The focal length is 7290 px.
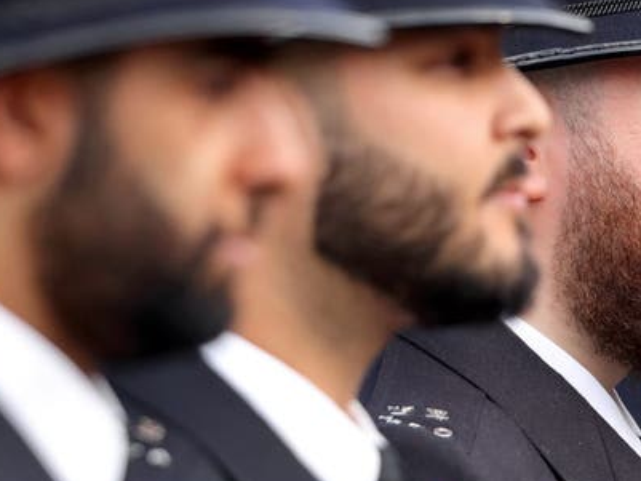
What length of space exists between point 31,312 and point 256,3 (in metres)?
0.48

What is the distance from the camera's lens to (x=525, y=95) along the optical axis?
8066 millimetres

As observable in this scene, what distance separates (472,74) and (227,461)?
2.45ft

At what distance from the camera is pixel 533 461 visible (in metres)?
9.17

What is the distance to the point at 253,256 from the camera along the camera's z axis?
7.45m

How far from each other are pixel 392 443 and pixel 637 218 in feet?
2.81

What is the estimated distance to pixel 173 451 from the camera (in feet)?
24.3

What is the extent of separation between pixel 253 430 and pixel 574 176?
6.85ft

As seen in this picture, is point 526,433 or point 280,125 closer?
point 280,125

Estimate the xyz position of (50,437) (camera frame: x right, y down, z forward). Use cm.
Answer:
(-25, 18, 665)

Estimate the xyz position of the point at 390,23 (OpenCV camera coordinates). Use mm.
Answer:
(76, -235, 7871)

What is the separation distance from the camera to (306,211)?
769 cm

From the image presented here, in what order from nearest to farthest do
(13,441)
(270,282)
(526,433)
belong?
(13,441) < (270,282) < (526,433)

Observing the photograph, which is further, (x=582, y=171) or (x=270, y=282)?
(x=582, y=171)

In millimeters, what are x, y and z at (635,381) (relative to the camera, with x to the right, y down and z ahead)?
(444, 198, 10303)

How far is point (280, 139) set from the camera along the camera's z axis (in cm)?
711

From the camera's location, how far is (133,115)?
6.90 m

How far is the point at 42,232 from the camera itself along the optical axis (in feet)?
22.2

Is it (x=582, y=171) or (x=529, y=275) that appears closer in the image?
(x=529, y=275)

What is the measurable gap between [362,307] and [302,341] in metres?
0.08

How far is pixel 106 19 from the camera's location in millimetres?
6890

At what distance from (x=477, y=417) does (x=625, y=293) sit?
396 mm

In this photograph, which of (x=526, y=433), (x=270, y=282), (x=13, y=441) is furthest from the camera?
(x=526, y=433)
